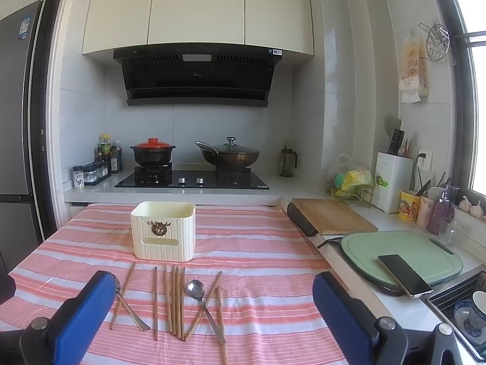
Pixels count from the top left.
Query: how wide the cream utensil holder near column 163, row 227 is in centimetres?
Result: 16.6 centimetres
Query: Can you tell how far the stove near column 159, row 176 is from the camera in centimetres?
Result: 127.1 centimetres
